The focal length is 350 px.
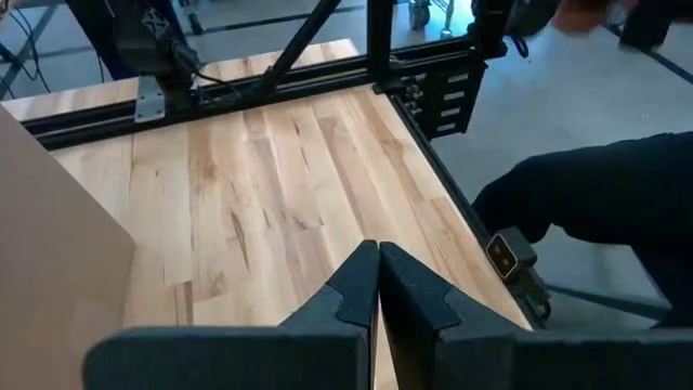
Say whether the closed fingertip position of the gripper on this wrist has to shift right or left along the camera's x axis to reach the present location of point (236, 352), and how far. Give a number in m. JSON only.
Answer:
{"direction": "left", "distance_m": 0.021}

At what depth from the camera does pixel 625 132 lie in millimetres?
1670

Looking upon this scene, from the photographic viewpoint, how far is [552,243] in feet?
4.26

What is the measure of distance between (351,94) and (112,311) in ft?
1.70

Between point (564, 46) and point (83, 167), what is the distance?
261.6cm

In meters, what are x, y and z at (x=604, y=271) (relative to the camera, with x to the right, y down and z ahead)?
(0.897, 0.258, 1.218)

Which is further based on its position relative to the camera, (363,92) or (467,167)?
(467,167)

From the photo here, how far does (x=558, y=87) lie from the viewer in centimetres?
192.5

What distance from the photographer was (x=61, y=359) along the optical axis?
30.9 centimetres

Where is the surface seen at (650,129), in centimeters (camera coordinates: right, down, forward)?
(146.1, -33.2, 168.3)

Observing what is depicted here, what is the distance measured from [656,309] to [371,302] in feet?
4.08

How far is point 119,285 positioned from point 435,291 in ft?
1.51

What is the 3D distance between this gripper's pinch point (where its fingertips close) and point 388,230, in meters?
0.38

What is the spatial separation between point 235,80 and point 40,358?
1.701ft

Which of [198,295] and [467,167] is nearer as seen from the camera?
[198,295]

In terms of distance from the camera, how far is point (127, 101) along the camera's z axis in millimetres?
634

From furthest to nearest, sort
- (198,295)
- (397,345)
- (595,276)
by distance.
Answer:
(595,276) → (198,295) → (397,345)

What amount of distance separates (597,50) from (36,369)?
2835 millimetres

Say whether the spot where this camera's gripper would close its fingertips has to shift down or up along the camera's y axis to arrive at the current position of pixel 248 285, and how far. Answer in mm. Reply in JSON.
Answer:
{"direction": "down", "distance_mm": 92}

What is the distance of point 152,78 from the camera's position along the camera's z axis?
674mm

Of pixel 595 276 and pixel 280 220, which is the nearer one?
pixel 280 220

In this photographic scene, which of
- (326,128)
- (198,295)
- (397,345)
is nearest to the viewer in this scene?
(397,345)

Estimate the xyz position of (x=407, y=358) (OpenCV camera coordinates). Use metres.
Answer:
(0.012, 0.034, 0.075)

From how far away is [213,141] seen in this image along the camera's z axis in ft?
1.99

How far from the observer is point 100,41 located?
0.73m

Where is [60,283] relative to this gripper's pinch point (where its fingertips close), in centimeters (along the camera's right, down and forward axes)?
(-27.8, 6.0, 21.2)

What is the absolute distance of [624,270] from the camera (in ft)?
4.00
